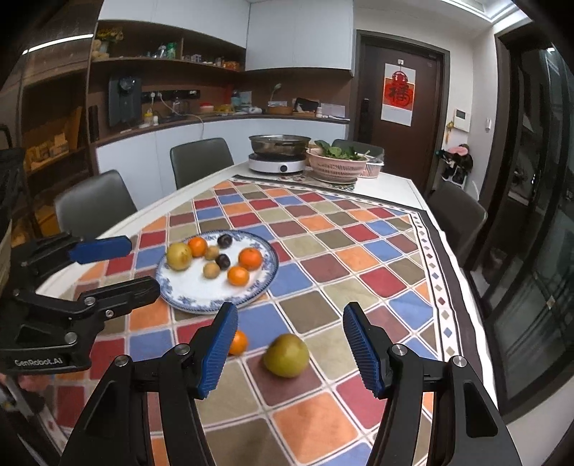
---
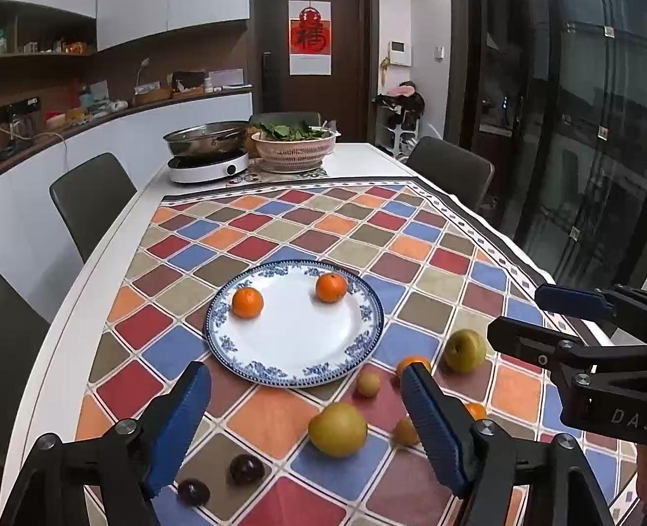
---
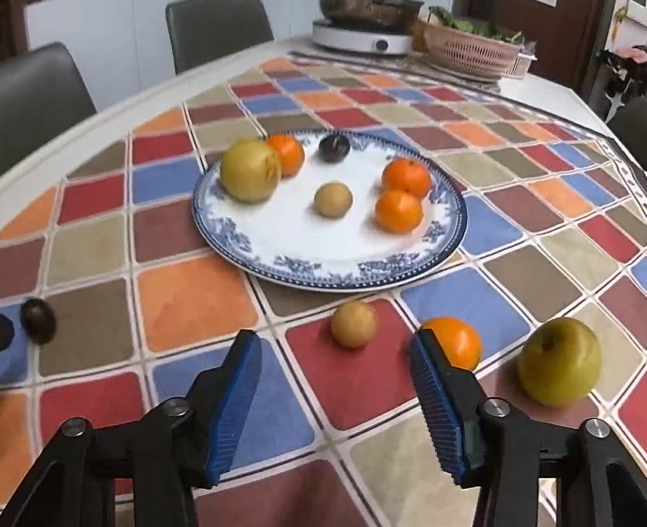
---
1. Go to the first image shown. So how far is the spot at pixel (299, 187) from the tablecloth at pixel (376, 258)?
Straight line: 16.8 inches.
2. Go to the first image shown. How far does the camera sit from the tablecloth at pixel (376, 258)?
About 16.6 inches from the camera.
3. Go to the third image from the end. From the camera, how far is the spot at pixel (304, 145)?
I'd say 32.8 inches.
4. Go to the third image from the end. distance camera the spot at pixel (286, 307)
12.2 inches or so.
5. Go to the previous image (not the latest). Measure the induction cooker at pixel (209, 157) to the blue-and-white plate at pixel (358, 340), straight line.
It comes to 27.4 inches.
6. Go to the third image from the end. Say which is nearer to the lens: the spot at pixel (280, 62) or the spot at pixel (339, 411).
Going with the spot at pixel (339, 411).
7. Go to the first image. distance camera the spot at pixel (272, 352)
It's roughly 8.3 inches from the lens.
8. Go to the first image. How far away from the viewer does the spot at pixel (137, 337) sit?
I'd estimate 9.3 inches.
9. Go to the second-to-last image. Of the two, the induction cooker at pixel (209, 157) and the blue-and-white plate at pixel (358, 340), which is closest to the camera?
It looks like the blue-and-white plate is nearer.
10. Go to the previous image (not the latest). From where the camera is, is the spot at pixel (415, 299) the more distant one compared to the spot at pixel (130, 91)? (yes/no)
No
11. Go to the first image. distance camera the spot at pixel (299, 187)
Roughly 29.6 inches.
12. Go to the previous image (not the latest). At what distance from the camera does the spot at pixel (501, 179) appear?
62.8 inches.
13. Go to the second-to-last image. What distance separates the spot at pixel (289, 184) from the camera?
About 31.0 inches.
